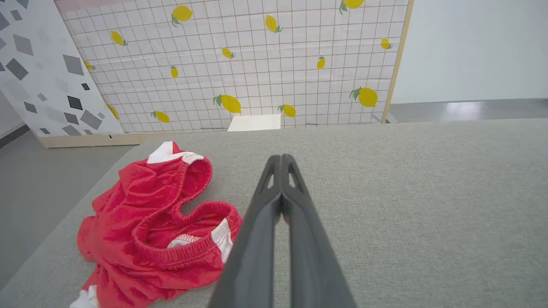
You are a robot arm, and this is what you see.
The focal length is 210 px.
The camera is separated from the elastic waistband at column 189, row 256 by 19 cm.
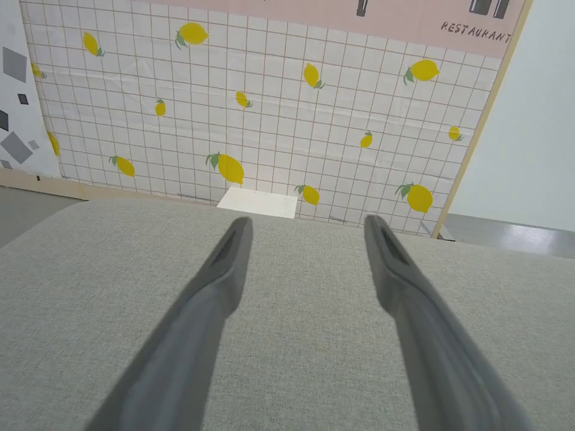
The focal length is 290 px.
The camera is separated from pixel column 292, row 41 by 70 cm.
